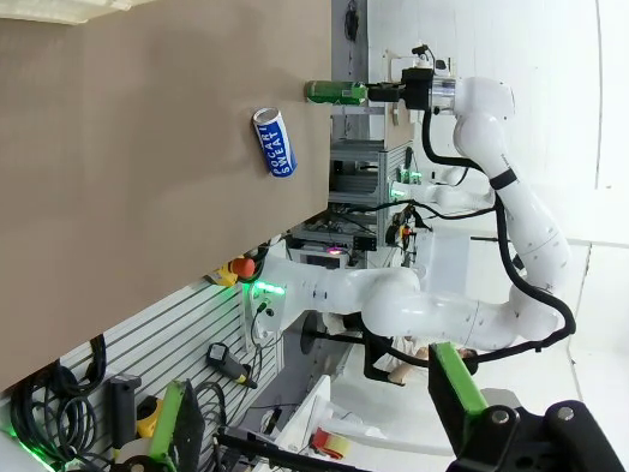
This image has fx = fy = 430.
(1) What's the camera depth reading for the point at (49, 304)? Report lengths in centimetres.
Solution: 39.4
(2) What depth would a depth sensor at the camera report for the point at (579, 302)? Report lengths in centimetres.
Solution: 399.9
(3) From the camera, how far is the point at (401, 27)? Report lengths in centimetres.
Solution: 409.0
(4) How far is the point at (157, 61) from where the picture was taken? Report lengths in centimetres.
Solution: 49.7
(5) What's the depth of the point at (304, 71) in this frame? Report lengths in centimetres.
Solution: 92.6
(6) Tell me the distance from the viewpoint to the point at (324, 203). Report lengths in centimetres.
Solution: 117.5
